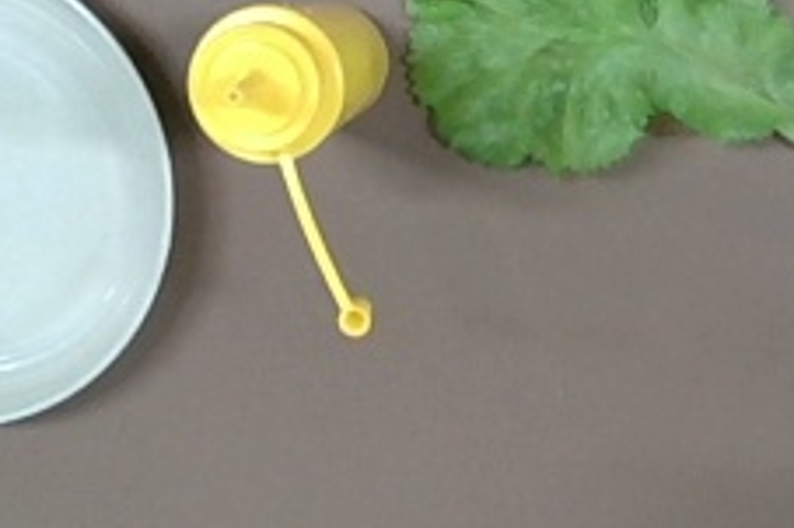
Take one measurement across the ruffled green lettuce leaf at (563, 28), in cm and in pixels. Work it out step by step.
Actual size ≈ 14.4 cm
Edge pixels: (408, 41), (782, 12)
Size in the image = √((782 − 408)² + (41 − 12)²) = 375 px
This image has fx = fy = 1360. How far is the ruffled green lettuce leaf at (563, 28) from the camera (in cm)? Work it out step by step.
Depth = focal length × actual size / size in the image = 1360 × 14.4 / 375 = 52.2 cm
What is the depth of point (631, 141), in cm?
51.8
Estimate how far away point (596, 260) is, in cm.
55.0
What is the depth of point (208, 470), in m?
0.58
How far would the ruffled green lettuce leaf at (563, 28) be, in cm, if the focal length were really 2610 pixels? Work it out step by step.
Depth = focal length × actual size / size in the image = 2610 × 14.4 / 375 = 100.2 cm
